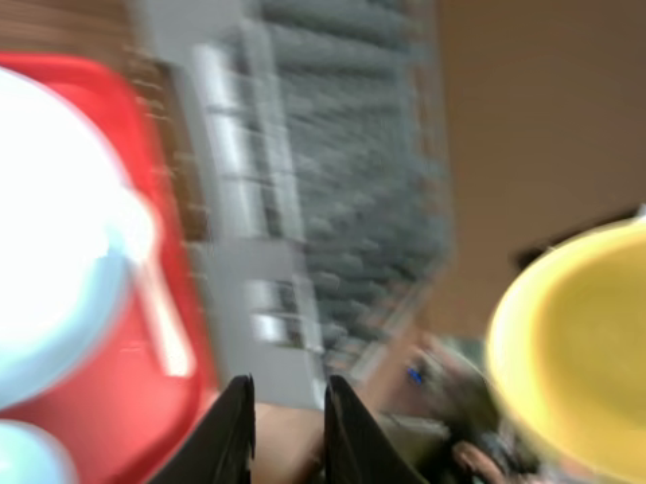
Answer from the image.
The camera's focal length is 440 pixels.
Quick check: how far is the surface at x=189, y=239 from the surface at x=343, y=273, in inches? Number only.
6.7
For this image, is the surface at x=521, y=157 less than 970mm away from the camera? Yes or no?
yes
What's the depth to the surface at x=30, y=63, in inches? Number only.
9.6
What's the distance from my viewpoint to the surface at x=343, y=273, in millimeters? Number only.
464
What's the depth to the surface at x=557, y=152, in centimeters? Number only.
74.1
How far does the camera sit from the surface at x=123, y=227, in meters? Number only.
0.301
